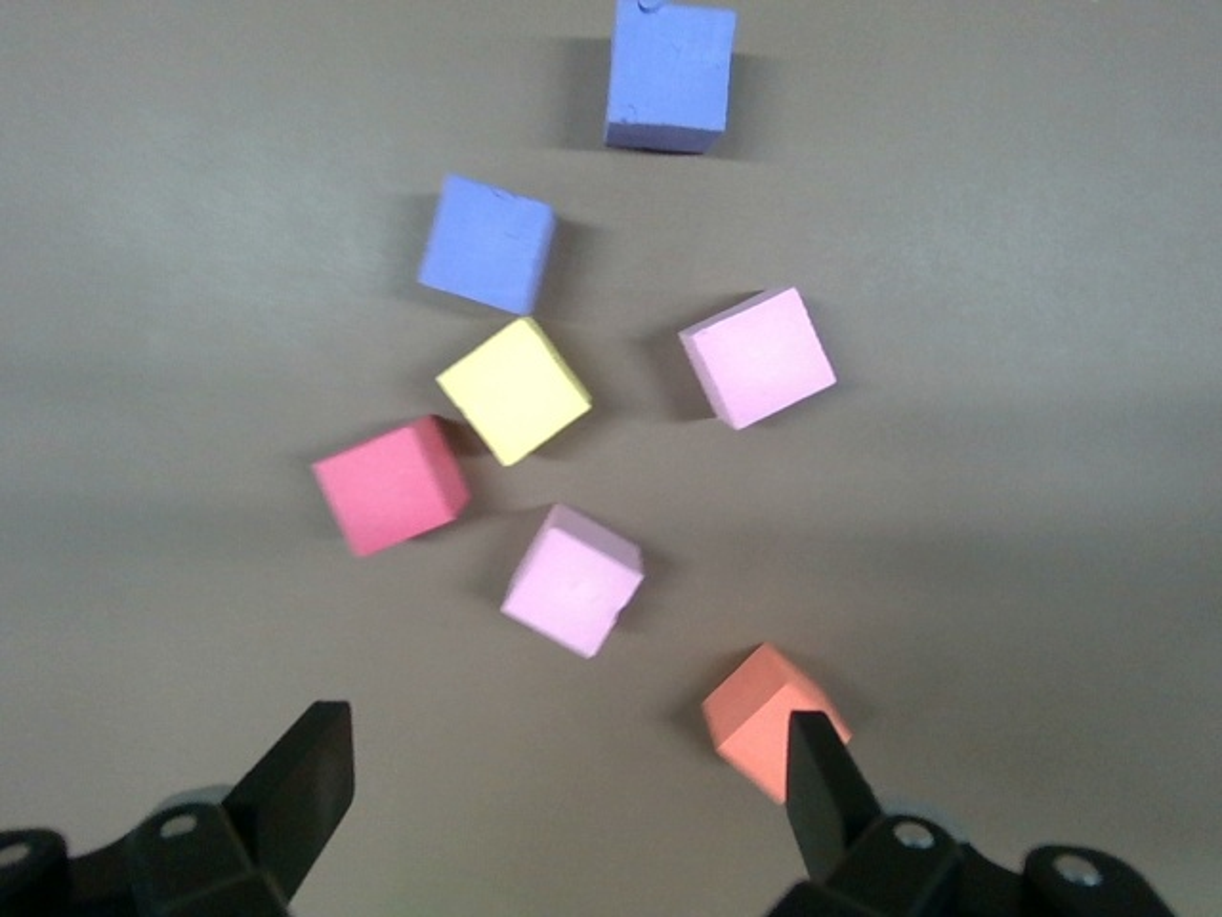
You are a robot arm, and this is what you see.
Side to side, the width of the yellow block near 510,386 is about 62 mm.
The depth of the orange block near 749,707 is 465 mm.
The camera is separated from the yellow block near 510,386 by 411 mm.
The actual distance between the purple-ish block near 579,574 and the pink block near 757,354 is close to 161 mm.
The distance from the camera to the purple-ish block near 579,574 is 434 mm.
